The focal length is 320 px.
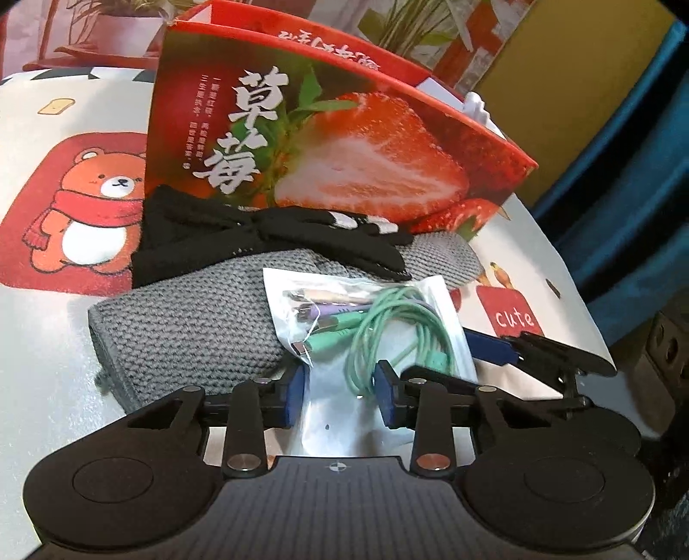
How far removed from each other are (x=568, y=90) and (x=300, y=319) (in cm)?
75.0

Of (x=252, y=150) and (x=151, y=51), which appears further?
(x=151, y=51)

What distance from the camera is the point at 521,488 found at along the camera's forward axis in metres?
0.04

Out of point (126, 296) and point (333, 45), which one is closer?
point (126, 296)

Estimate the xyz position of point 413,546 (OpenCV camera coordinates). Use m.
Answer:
(0.012, 0.040, 0.037)

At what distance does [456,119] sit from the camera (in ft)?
0.59

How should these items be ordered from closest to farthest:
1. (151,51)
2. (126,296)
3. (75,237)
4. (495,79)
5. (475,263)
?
(126,296), (75,237), (475,263), (151,51), (495,79)

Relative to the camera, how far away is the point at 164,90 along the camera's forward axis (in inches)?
4.89

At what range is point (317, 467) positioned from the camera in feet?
0.19

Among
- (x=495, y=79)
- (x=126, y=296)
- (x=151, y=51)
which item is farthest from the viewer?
(x=495, y=79)

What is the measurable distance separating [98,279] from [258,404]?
128 mm

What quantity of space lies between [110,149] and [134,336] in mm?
196

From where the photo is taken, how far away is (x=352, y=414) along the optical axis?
5.73 inches

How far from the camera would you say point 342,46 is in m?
0.30

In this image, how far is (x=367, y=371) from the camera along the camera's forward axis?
0.15m

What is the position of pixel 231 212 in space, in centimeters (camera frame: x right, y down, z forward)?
(-6.4, -4.5, 18.1)

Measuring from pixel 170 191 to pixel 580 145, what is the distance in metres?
0.79

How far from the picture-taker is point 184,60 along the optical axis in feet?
0.38

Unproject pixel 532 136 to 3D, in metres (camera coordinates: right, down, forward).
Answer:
(0.442, -0.346, 0.573)

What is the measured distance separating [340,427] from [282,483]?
0.10 m

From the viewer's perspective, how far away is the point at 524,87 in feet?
1.68

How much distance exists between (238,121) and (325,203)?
0.288 ft
